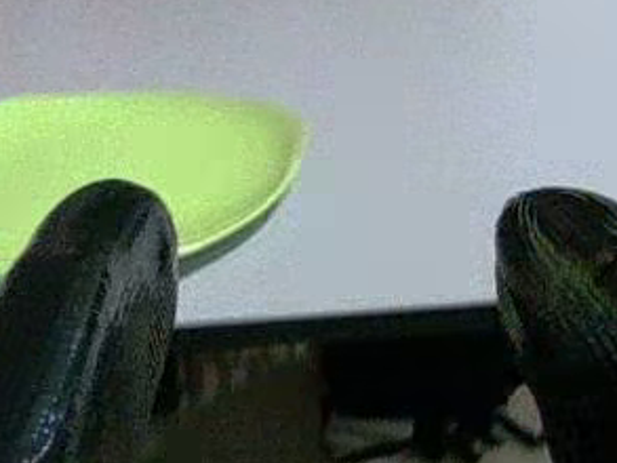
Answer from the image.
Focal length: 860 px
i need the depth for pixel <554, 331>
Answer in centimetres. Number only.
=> 8.7
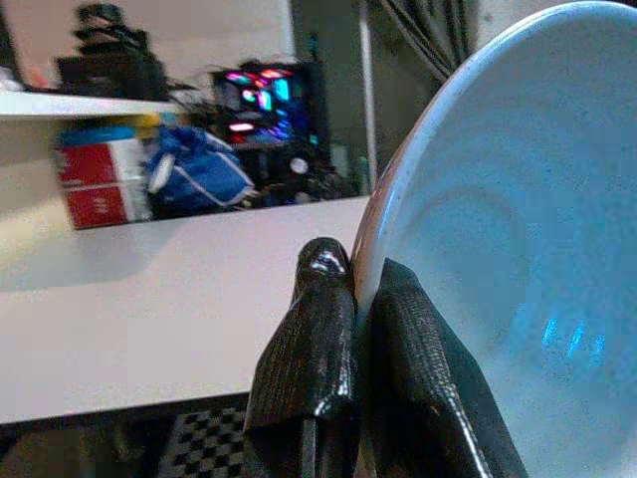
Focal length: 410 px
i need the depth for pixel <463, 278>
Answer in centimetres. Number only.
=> 13.7
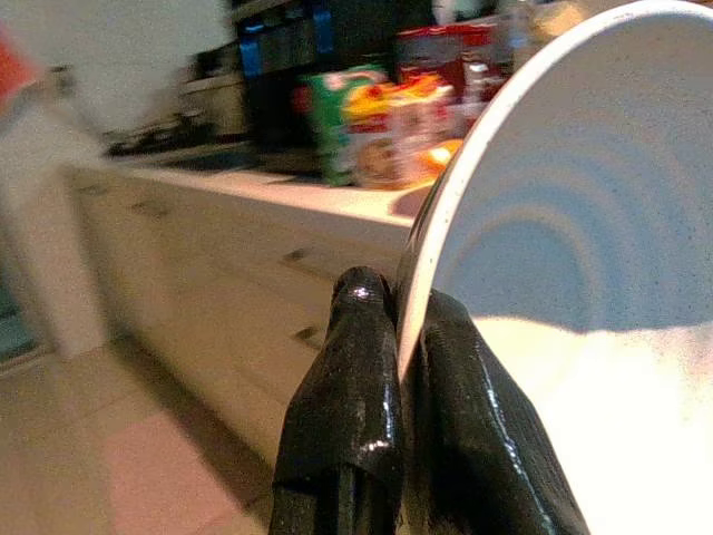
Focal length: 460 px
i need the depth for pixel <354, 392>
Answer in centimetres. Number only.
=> 6.1
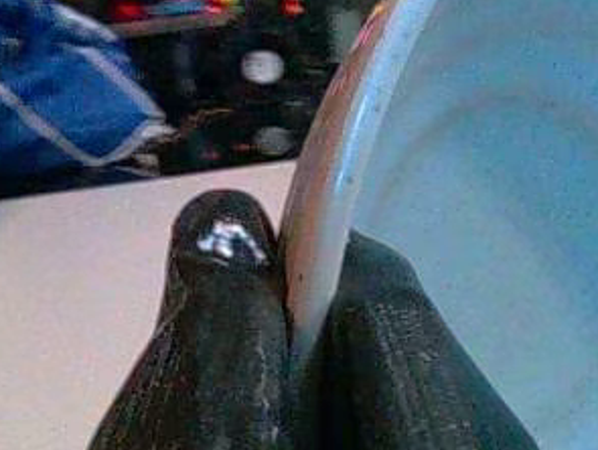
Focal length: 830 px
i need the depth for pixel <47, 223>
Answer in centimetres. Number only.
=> 79.3
